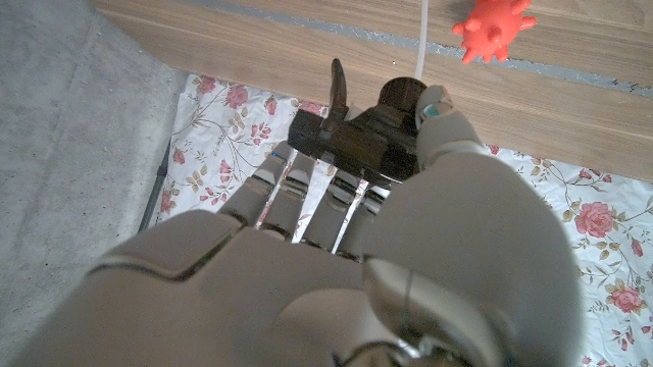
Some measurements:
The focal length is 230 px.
- Is point <191, 121> more than 30 cm from where the picture was taken? (Y/N)
- Y
- Is point <79, 264> more than 20 cm from where the picture was taken? (Y/N)
- Y
- Is point <161, 172> more than 140 cm from where the picture was taken? (Y/N)
- N
- Is point <222, 91> more than 100 cm from where the picture was taken? (Y/N)
- N
- Is point <354, 253> more than 5 cm from where the picture was taken? (Y/N)
- Y
